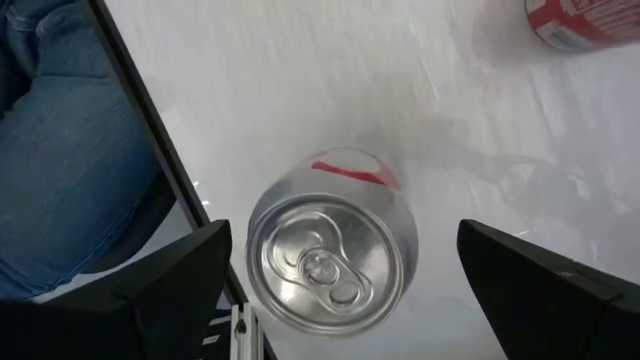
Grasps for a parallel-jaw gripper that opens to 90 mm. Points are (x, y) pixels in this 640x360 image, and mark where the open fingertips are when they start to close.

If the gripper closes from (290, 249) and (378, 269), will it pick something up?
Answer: No

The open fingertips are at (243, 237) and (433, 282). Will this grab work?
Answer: Yes

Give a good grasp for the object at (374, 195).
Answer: [[248, 191], [430, 268]]

